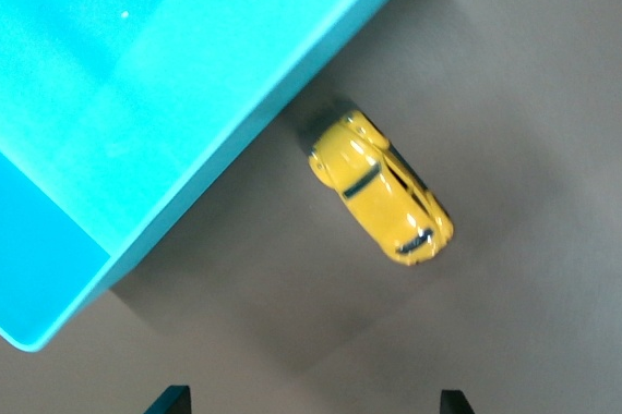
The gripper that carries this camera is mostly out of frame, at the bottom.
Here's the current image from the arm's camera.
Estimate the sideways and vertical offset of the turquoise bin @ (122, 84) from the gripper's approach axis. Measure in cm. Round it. Left by 14 centimetres; up by 17 centimetres
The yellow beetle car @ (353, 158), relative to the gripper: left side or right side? Right
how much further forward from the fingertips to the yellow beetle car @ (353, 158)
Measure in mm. About 104 millimetres
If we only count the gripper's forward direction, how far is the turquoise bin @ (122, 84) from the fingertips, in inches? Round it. About 5 inches
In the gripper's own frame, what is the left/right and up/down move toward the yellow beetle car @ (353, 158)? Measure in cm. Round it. Right by 2 centimetres; up by 11 centimetres
